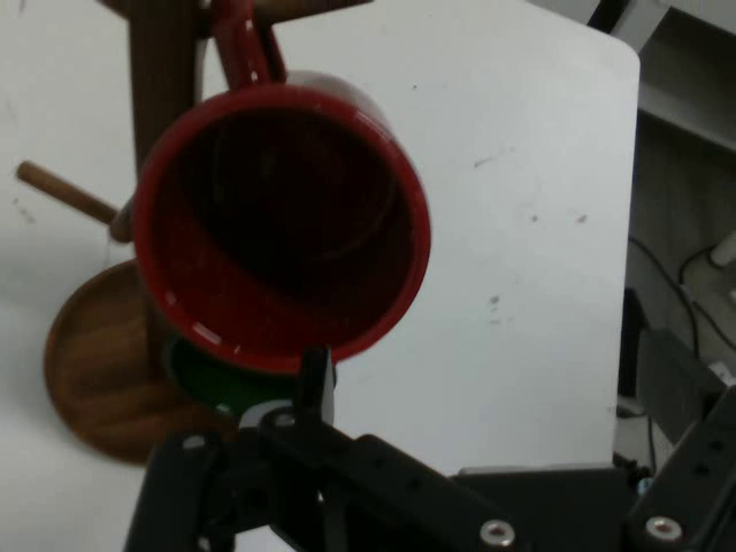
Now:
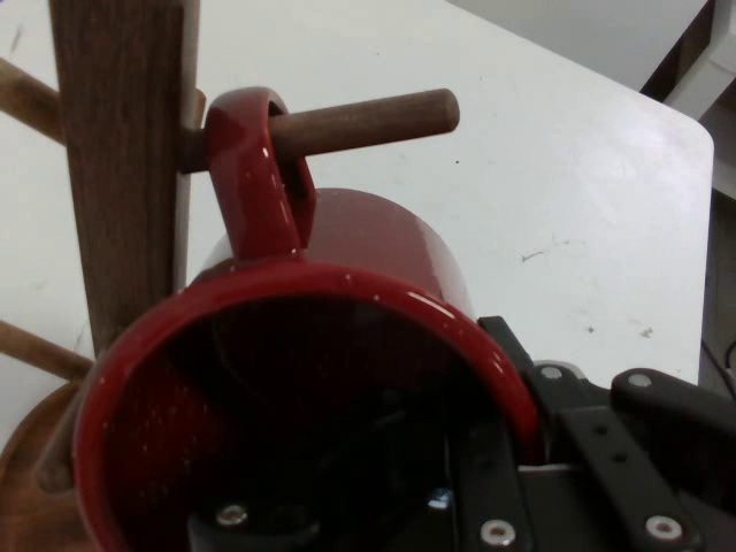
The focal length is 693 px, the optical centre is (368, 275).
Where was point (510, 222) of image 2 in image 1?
[463, 135]
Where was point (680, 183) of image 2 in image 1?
[610, 99]
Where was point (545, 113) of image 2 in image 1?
[491, 43]
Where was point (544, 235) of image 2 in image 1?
[493, 145]
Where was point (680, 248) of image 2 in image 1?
[610, 152]
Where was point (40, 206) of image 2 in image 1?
[65, 132]
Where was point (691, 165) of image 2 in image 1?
[621, 83]
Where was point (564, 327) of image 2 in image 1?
[512, 218]
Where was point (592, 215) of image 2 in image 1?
[534, 128]
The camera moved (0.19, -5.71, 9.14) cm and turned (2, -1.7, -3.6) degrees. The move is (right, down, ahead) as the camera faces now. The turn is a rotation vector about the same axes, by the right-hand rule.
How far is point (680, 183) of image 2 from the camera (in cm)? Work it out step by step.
Match in image 1: (610, 99)
Lens distortion: small
Corrected for the turn = (610, 99) rotated by (-2, 1.7, 3.6) degrees = (641, 139)
Disparity in y = 139 - 183 = -44 px
Pixels from centre = 139 - 275 = -136 px
Depth = (focal length · move down - pixels from centre · move ahead) / disparity = (693 · (-5.71) - (-136) · 9.14) / (-44) = (-3957.03 - (-1243.04)) / (-44) = -2713.99 / (-44) = 61.7 cm
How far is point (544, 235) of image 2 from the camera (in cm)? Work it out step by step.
Match in image 1: (493, 145)
Lens distortion: small
Corrected for the turn = (493, 145) rotated by (-2, 1.7, 3.6) degrees = (521, 178)
Disparity in y = 178 - 235 = -57 px
Pixels from centre = 178 - 275 = -97 px
Depth = (focal length · move down - pixels from centre · move ahead) / disparity = (693 · (-5.71) - (-97) · 9.14) / (-57) = (-3957.03 - (-886.58)) / (-57) = -3070.45 / (-57) = 53.9 cm
